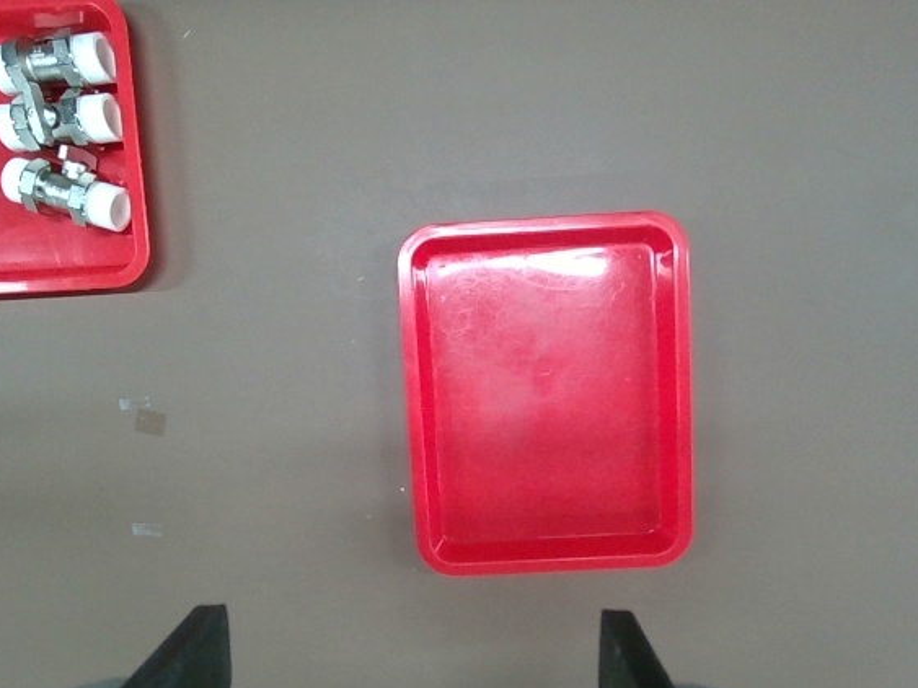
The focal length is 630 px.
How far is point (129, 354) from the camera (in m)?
0.625
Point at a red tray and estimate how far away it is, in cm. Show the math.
Location: (547, 326)
Edges: (541, 219), (558, 569)
Apparent span = √((558 − 541)² + (569 − 219)²) = 350 px
Real span ≈ 32.9 cm
Distance from the camera = focal length × real span ÷ apparent span = 630 × 32.9 ÷ 350 = 59.2 cm
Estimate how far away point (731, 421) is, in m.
0.612
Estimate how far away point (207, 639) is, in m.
0.138
